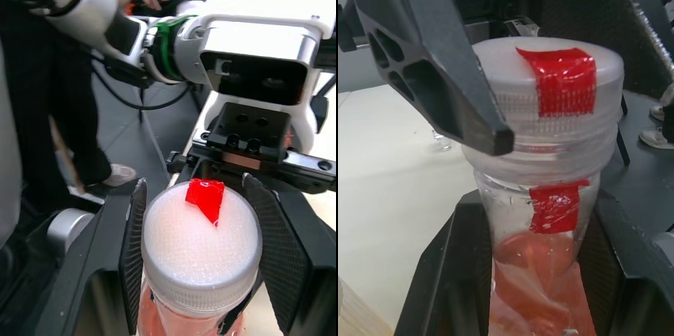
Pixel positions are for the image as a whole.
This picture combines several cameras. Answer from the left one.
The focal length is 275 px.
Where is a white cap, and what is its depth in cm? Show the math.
Location: (201, 245)
Edges: (141, 243), (259, 259)
Span in the image = √((259 − 141)² + (259 − 243)²) = 119 px
Physical span ≈ 3.5 cm
Distance from the camera = focal length × physical span / span in the image = 275 × 3.5 / 119 = 8.1 cm
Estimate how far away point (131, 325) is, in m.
0.072
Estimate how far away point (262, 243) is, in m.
0.085
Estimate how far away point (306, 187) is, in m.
0.128
